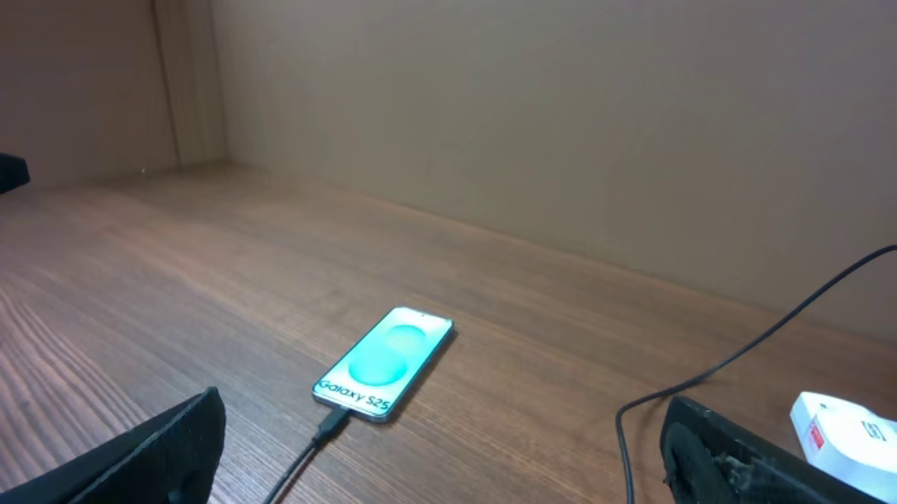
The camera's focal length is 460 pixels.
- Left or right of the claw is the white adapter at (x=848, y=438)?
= right
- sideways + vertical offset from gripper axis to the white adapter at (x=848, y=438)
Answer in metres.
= right 0.279, down 0.177
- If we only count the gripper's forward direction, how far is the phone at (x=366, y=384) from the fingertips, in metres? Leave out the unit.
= 0.215
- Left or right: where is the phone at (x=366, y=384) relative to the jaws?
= left
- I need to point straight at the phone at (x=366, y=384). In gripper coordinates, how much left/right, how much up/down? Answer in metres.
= left 0.064, down 0.178
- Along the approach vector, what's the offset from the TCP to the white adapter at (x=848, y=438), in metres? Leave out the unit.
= 0.160
